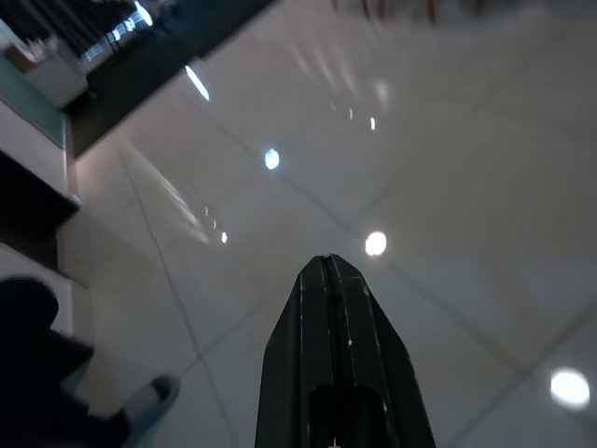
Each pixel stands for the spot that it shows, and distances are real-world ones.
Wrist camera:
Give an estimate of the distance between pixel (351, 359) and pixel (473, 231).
about 0.924 meters
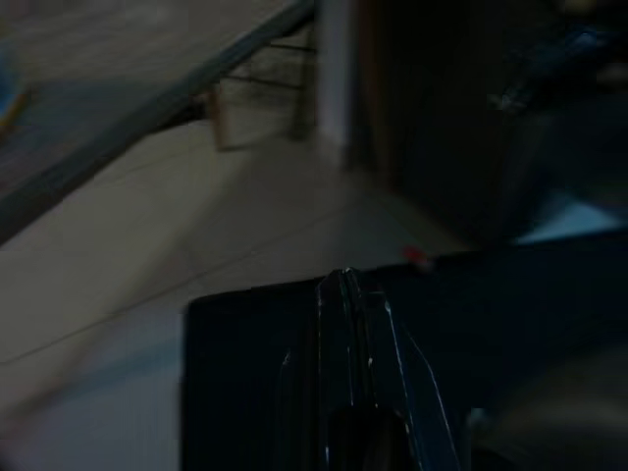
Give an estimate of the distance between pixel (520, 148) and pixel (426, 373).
about 0.945 meters
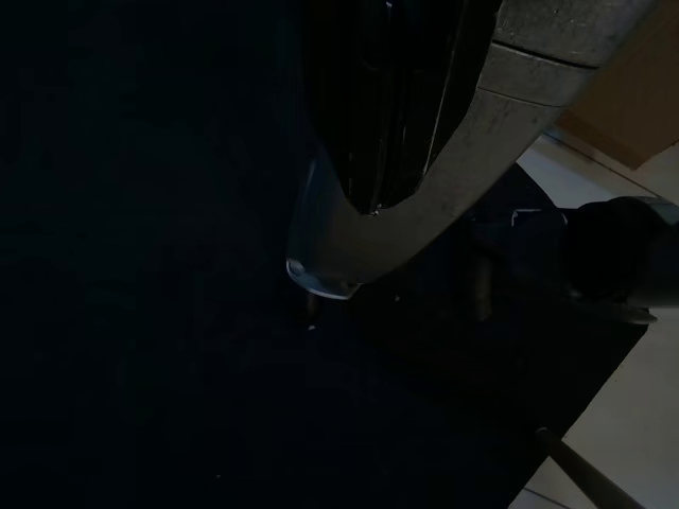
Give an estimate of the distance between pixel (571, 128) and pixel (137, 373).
about 0.842 meters
